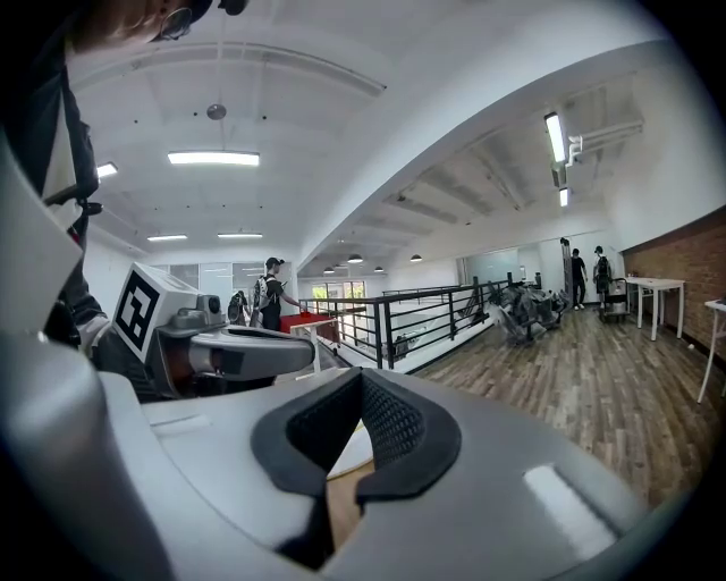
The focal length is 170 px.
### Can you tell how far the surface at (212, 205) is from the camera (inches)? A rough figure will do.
Roughly 138 inches

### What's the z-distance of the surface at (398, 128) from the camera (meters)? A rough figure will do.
Roughly 1.32 meters

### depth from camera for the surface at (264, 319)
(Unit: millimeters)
Roughly 2129 millimeters

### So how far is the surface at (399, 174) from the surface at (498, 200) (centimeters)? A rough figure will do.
Roughly 495 centimeters

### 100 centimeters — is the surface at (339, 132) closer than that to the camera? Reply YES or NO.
NO

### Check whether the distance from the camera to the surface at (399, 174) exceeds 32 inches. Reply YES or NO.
YES

